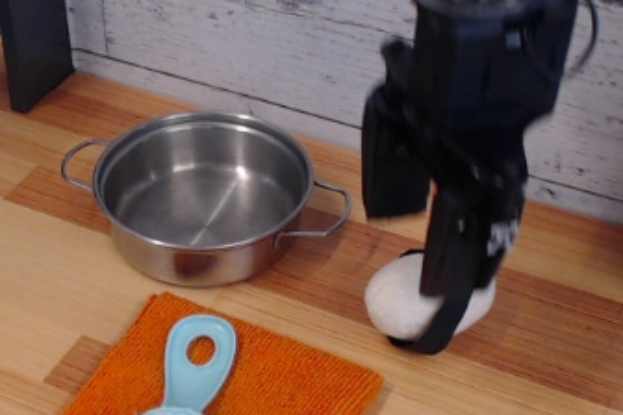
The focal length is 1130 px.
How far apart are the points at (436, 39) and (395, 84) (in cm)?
5.6
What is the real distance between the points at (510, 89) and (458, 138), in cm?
2.7
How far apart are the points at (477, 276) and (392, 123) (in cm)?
7.0
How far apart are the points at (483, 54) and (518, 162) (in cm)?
3.9
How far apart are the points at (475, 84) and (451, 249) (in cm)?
5.7
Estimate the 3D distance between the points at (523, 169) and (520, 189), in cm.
1.8
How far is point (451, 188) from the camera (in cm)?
38.8
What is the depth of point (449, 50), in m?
0.375
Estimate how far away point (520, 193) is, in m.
0.386
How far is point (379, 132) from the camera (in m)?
0.439
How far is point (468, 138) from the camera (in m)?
0.386
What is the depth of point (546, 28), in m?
0.379
